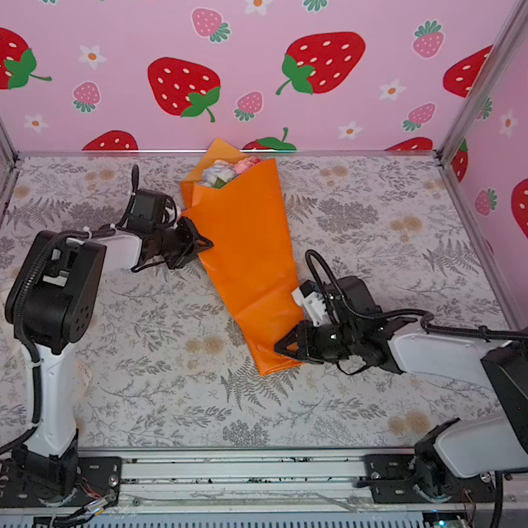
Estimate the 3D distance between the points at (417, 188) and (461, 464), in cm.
70.0
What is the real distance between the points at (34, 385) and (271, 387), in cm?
44.9
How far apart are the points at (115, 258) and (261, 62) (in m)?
0.615
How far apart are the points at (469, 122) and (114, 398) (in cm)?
106.4
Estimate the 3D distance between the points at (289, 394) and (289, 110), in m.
0.678
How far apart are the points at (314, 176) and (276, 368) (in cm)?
52.2
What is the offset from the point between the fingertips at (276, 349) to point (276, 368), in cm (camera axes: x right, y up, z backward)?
-0.2, -3.2, 1.4
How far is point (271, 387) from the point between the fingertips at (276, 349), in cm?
6.9
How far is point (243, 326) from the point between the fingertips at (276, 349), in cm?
7.6
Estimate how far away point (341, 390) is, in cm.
85.2
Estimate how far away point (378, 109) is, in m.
1.179
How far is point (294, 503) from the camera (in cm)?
74.4
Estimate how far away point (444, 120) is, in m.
1.210
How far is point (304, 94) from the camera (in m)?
1.143
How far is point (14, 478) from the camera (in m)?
0.752
